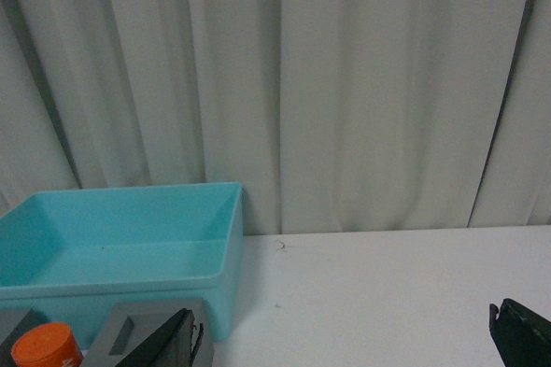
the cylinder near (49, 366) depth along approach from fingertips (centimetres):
14.2
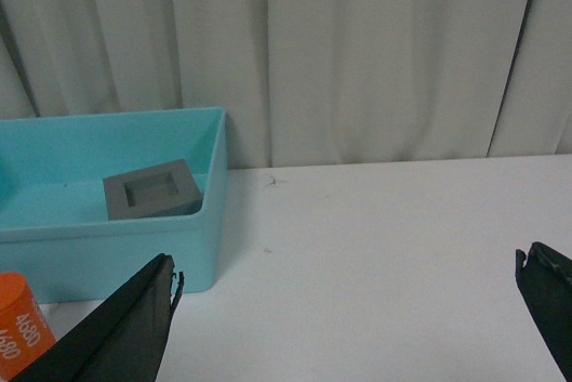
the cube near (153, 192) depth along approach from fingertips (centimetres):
30.5
